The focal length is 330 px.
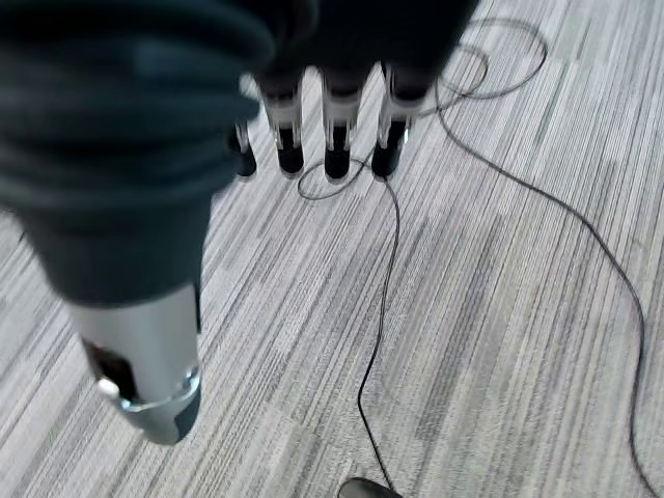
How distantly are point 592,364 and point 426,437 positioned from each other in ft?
0.891

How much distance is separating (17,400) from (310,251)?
76.7 centimetres

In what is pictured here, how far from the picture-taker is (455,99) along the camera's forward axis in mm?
743

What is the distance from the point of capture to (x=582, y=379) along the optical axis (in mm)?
489

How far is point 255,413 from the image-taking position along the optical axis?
1.929 feet

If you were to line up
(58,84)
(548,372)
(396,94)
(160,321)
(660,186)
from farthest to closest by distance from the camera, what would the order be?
(660,186), (548,372), (396,94), (160,321), (58,84)

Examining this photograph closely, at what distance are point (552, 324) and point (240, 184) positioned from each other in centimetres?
69.0

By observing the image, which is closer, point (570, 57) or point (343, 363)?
point (343, 363)

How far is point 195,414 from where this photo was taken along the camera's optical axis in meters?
0.092

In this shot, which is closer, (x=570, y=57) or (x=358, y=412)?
(x=358, y=412)

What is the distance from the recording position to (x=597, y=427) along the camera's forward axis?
46.3 centimetres

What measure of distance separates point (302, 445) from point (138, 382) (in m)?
0.551

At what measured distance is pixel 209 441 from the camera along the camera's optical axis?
59.3 cm

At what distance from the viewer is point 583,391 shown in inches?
19.01

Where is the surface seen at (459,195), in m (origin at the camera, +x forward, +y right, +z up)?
(0.647, 0.281, 0.137)

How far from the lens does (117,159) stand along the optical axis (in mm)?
45

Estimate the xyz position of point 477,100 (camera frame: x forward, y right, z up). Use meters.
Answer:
(0.727, 0.357, 0.365)

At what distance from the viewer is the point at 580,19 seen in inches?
29.08

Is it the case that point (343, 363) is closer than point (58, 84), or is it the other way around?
point (58, 84)

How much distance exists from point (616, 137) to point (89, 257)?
2.827ft

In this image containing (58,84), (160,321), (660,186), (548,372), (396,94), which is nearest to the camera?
(58,84)

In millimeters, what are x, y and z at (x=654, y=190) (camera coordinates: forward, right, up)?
(565, 588, 131)

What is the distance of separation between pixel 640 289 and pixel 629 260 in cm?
5.0
